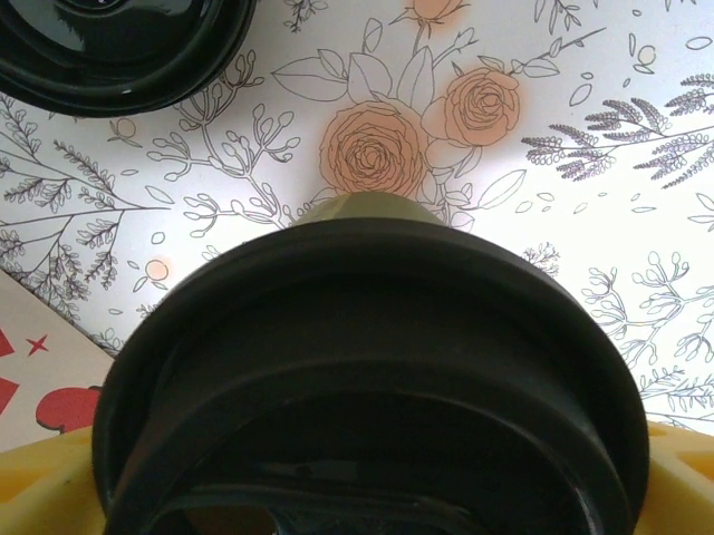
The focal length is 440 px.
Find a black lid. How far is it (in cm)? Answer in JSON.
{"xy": [368, 357], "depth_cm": 5.2}
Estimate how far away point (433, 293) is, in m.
0.06
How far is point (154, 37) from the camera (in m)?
0.13
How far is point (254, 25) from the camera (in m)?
0.14
